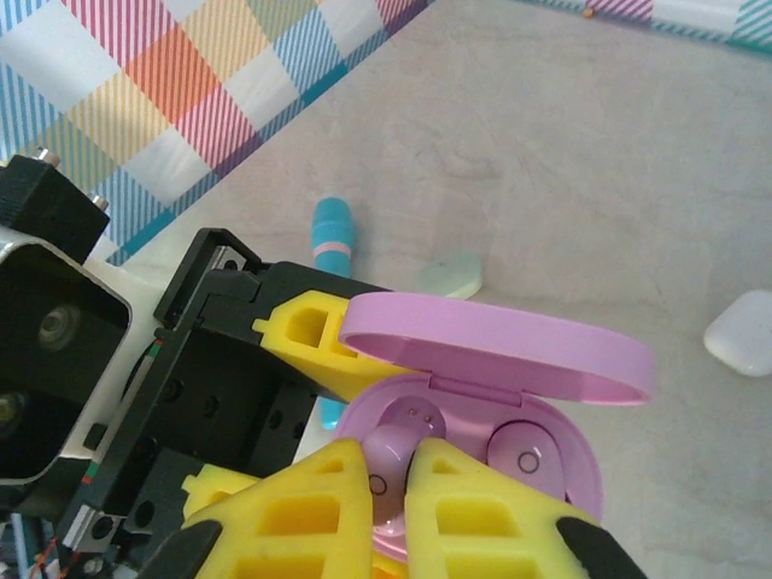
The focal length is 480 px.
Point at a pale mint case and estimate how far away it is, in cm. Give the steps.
Position in the image: (452, 275)
Edges: (417, 275), (483, 275)
Span in pixels = 483 - 417 = 66 px
True span ≈ 5.7 cm
Depth = focal length · true span / span in pixels = 480 · 5.7 / 66 = 41.5 cm
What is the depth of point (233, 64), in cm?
63.7
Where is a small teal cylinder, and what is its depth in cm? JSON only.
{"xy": [328, 235], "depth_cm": 46.8}
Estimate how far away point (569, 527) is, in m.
0.060
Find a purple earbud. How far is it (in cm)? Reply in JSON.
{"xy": [389, 456], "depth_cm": 8.7}
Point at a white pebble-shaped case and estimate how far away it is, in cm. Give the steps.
Position in the image: (742, 337)
Edges: (737, 298), (737, 372)
Span in pixels = 372 - 298 = 74 px
True span ≈ 5.2 cm
Depth = focal length · true span / span in pixels = 480 · 5.2 / 74 = 33.7 cm
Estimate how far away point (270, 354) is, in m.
0.124
